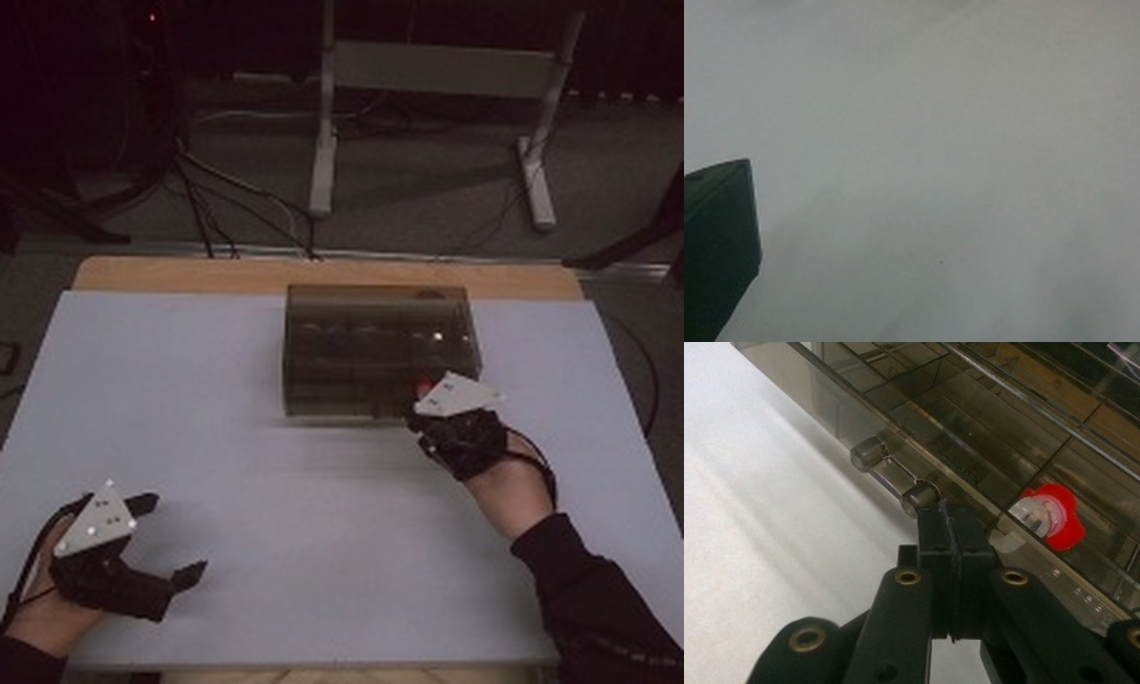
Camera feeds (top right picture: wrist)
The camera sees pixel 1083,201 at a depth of 16.4 cm.
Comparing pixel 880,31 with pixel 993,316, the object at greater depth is pixel 880,31.
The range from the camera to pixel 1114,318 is 13.8 cm.
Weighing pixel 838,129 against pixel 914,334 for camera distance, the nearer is pixel 914,334.
